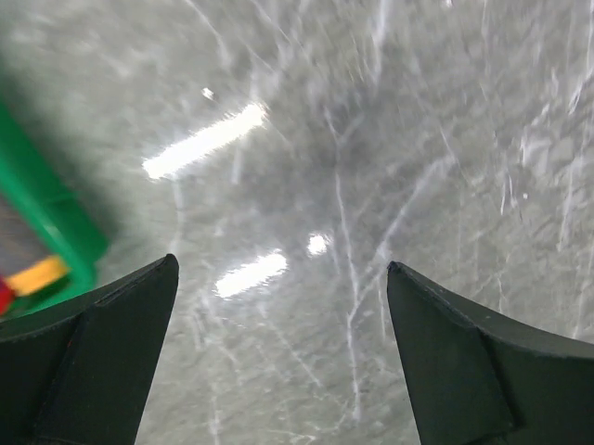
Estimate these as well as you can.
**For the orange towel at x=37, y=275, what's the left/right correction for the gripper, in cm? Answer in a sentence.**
Measured sideways from the fingers, the position of the orange towel at x=37, y=275 is 16.1 centimeters left.

